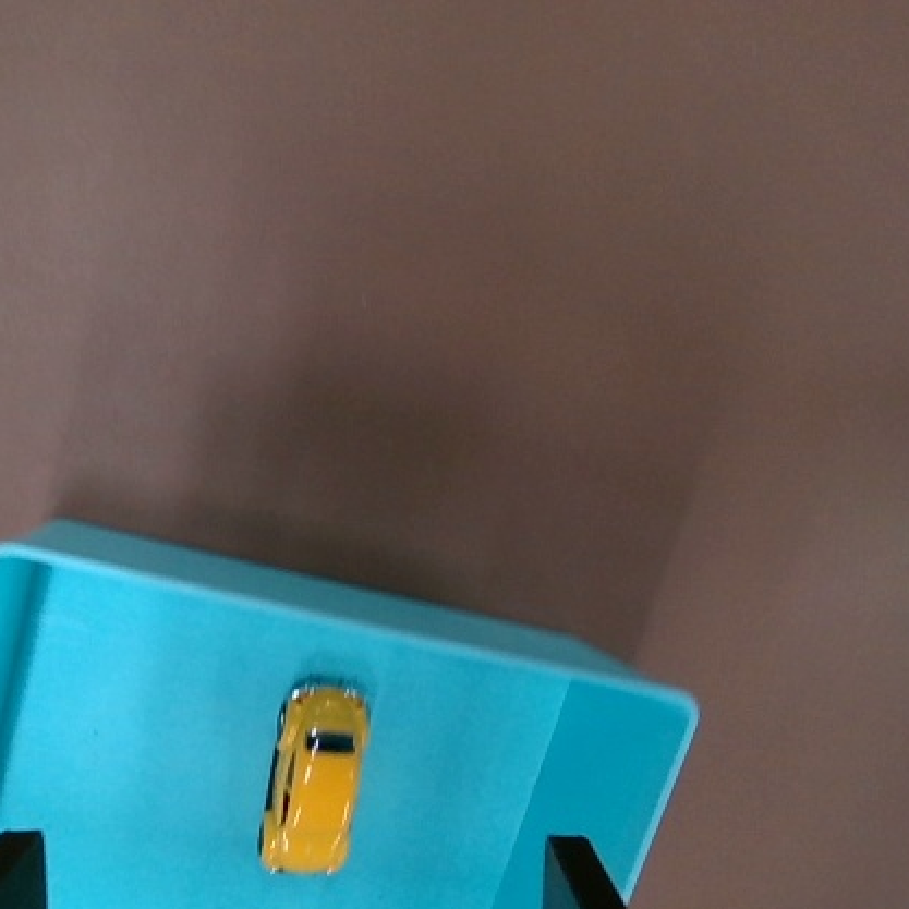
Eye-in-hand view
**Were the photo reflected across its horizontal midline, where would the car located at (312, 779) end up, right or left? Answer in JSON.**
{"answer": "left"}

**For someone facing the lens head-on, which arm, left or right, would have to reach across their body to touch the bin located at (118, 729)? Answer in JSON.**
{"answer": "left"}

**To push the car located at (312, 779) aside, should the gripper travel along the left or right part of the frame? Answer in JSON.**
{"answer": "left"}

